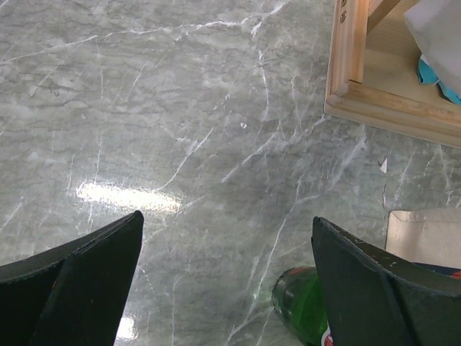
- Tell the distance of the fingers tips to the green bottle at (296,294). Use a full sentence.
- The Euclidean distance from the gripper fingertips to the green bottle at (296,294) is 13.7 cm.
